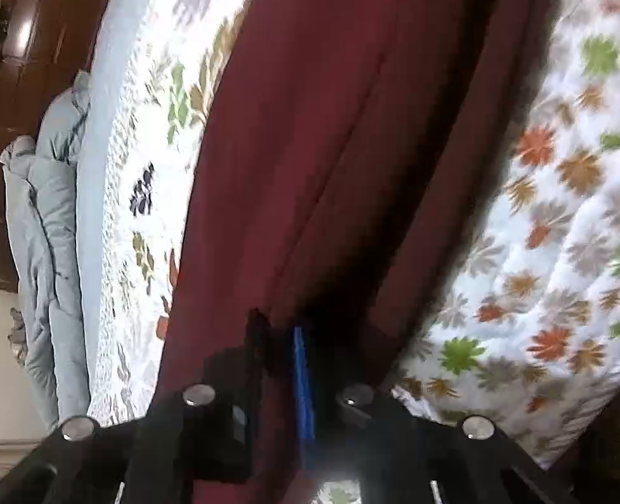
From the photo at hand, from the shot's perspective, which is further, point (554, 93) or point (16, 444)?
point (16, 444)

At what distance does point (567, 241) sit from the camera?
10.1 centimetres

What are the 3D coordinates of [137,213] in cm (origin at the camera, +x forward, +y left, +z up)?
(44.4, 21.1, 4.6)

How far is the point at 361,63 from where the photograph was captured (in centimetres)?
12.6

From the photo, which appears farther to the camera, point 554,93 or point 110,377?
point 110,377

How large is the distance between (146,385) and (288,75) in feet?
1.347

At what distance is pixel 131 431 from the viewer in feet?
0.234

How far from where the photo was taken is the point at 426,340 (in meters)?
0.139

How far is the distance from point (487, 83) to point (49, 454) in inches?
5.91

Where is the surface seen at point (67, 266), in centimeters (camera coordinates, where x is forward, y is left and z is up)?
(112.6, 80.8, -6.1)

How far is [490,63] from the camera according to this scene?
0.104m

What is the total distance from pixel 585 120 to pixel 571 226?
0.033m

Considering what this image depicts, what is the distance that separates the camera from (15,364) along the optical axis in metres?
1.967

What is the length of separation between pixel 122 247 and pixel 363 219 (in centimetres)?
48.6

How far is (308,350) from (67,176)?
1.435 meters

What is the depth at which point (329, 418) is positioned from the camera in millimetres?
83

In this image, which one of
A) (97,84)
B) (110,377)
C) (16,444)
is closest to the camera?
(110,377)

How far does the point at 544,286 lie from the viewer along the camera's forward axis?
4.21 inches

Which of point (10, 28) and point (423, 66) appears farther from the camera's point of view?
point (10, 28)

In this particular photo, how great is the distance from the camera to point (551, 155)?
0.102m

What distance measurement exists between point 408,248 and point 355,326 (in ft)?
0.113

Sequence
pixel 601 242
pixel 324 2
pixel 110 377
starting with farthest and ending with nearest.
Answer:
pixel 110 377 → pixel 324 2 → pixel 601 242

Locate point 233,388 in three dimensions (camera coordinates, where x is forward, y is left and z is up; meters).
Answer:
(0.087, 0.017, -0.032)
